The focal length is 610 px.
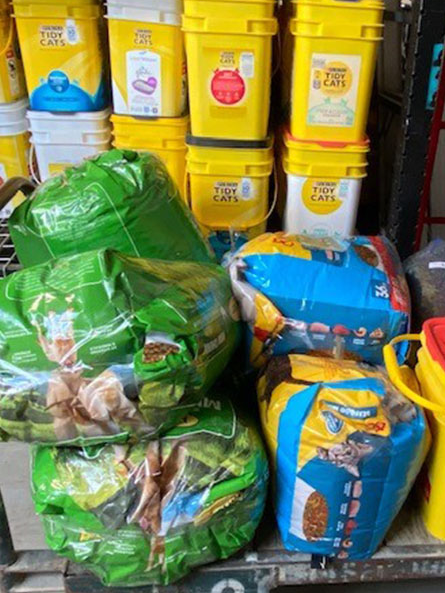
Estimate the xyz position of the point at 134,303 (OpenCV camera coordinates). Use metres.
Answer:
(-0.15, 0.01, 1.01)

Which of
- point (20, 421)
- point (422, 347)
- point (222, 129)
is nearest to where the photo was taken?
point (20, 421)

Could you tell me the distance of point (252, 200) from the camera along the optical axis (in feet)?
6.96

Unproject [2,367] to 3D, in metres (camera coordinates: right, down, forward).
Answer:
(-0.36, 0.12, 0.99)

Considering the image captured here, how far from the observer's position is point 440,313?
54.8 inches

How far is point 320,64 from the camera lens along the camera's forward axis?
187cm

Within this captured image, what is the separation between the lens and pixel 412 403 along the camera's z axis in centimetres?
111

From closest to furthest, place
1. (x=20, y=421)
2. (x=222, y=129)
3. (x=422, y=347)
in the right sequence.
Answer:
(x=20, y=421) → (x=422, y=347) → (x=222, y=129)

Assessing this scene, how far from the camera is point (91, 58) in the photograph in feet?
7.01

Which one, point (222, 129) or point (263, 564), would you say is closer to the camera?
point (263, 564)

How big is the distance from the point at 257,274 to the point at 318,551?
563mm

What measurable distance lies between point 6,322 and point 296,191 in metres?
1.27

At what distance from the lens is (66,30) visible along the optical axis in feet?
6.84

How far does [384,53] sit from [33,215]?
1854 millimetres

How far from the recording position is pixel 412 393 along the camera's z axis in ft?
3.47

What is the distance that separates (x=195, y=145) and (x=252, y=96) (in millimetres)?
247

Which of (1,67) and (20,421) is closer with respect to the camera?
(20,421)

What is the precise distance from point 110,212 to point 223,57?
2.67 ft

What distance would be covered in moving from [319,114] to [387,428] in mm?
1216

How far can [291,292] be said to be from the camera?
50.3 inches

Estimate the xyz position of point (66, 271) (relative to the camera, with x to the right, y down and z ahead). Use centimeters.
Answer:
(-27, -4, 107)

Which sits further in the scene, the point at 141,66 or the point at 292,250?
the point at 141,66

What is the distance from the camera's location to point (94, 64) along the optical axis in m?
2.15
